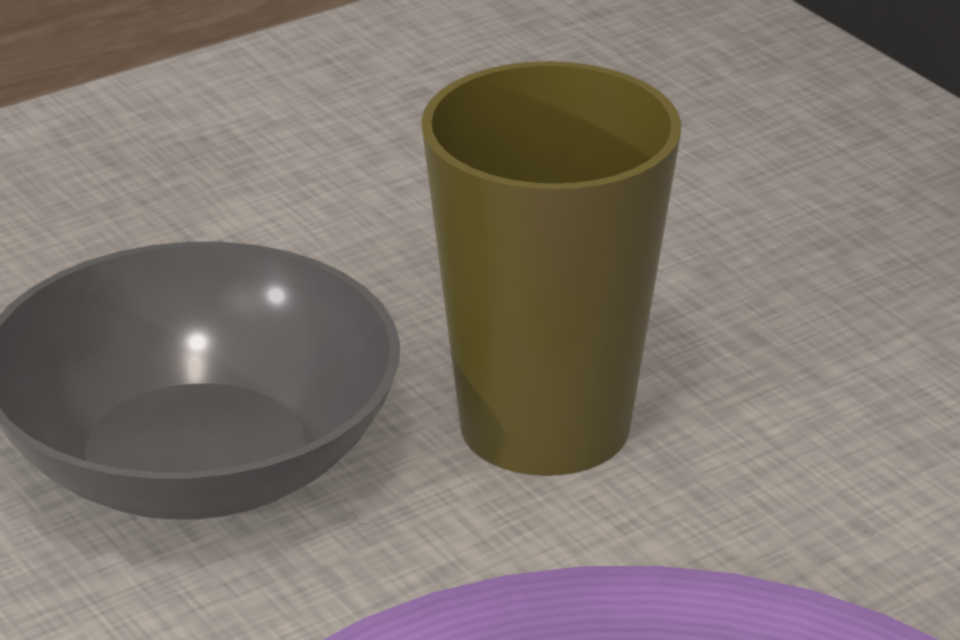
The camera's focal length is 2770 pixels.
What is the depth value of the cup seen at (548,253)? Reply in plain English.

Measured from the camera, the cup seen at (548,253) is 78.6 cm away.

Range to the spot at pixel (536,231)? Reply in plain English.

The estimated depth of the spot at pixel (536,231) from the camera is 78.2 cm.

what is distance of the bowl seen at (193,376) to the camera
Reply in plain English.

The estimated depth of the bowl seen at (193,376) from the camera is 87.5 cm.

